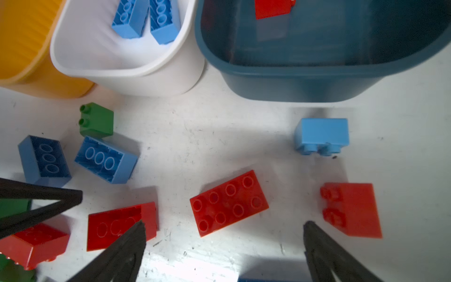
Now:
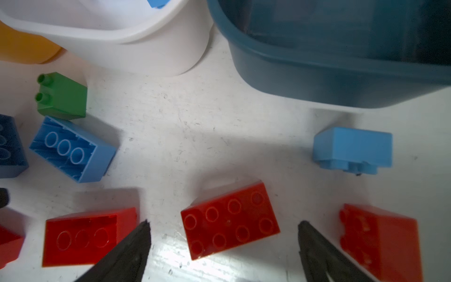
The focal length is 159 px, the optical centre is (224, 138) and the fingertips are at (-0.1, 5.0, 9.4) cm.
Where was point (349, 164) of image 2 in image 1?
[318, 146]
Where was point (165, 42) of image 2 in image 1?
[172, 71]
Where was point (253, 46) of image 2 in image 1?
[237, 69]
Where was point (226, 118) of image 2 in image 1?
[222, 123]
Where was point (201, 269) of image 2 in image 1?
[210, 248]
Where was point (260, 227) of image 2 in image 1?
[251, 204]
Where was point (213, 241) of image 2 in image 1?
[216, 219]
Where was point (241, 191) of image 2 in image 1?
[235, 178]
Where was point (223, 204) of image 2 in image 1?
[222, 188]
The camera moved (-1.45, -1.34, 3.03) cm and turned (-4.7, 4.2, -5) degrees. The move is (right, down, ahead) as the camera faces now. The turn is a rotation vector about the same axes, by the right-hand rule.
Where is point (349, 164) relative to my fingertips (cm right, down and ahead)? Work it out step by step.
In image 1: (318, 146)
Lens distortion: small
Corrected for the turn = (318, 146) rotated by (4.7, -4.2, 5) degrees = (302, 140)
Shift in x = 302 - 349 = -47 px
Pixels from centre = 302 - 224 = 78 px
Depth = (focal length · move right - pixels from centre · move ahead) / shift = (159 · (-1.45) - 78 · 3.03) / (-47) = (-230.55 - 236.34) / (-47) = -466.89 / (-47) = 9.9 cm
Right of the camera ≈ 7.9 cm
Down from the camera ≈ 1.5 cm
Offset = (right, down, depth) - fingertips = (7.9, 1.5, 9.9) - (-0.1, 5.0, 9.4) = (8.0, -3.5, 0.5) cm
Between the fingers? no
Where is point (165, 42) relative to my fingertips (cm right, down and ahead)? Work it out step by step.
In image 1: (172, 71)
Lens distortion: small
Corrected for the turn = (172, 71) rotated by (4.7, -4.2, 5) degrees = (163, 48)
Shift in y = 48 - 42 = 6 px, too small to triangulate
Depth ≈ 10.5 cm
Right of the camera ≈ -3.9 cm
Down from the camera ≈ -5.9 cm
Offset = (right, down, depth) - fingertips = (-3.9, -5.9, 10.5) - (-0.1, 5.0, 9.4) = (-3.8, -10.9, 1.1) cm
Between the fingers? no
